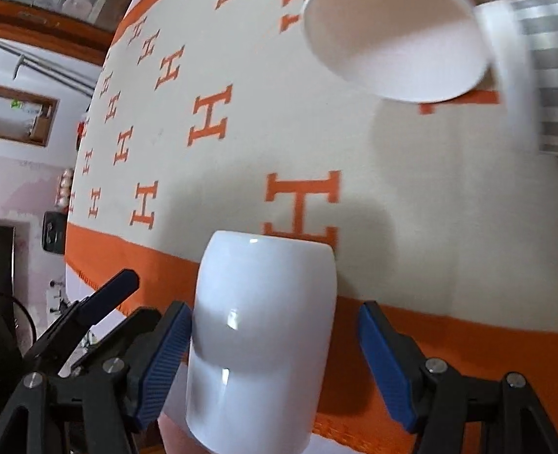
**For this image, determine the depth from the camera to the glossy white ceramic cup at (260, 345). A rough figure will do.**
9 cm.

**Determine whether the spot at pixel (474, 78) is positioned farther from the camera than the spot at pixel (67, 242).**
No.

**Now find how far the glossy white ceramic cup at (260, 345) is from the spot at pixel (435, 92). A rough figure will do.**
12 cm.

